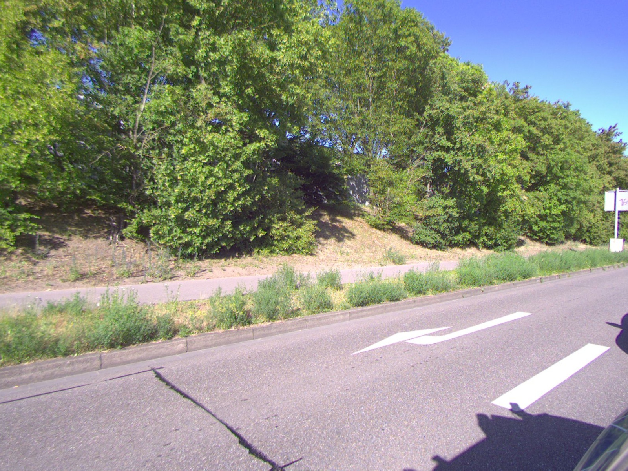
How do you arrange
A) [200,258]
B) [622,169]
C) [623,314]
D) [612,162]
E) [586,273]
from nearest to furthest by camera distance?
[623,314]
[200,258]
[586,273]
[622,169]
[612,162]

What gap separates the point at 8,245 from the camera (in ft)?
28.3

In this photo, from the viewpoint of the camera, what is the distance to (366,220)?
1882 centimetres

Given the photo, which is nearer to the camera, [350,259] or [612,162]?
[350,259]

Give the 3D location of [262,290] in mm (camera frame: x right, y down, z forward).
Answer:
(-922, 954, 6991)

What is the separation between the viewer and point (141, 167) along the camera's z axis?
11577 millimetres

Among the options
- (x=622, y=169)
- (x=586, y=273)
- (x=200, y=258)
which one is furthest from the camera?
(x=622, y=169)

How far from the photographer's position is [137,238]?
10672 millimetres

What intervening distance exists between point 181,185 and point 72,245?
2989mm

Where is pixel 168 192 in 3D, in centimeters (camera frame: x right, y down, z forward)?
(-384, -110, 1022)

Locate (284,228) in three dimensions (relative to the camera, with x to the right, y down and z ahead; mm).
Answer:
(-993, -237, 12998)

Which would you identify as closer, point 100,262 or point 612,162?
point 100,262

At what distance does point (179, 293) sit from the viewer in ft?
24.7

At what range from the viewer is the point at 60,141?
898 centimetres

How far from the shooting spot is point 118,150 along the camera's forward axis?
31.3 ft

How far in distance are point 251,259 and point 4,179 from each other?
242 inches

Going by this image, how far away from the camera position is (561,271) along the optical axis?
47.2 ft

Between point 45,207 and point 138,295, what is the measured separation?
21.4ft

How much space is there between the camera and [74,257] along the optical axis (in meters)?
8.96

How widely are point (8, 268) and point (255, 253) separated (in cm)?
593

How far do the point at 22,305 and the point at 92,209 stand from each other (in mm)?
6735

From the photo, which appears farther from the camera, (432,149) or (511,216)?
(511,216)

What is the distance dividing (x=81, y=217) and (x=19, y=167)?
2.16 meters
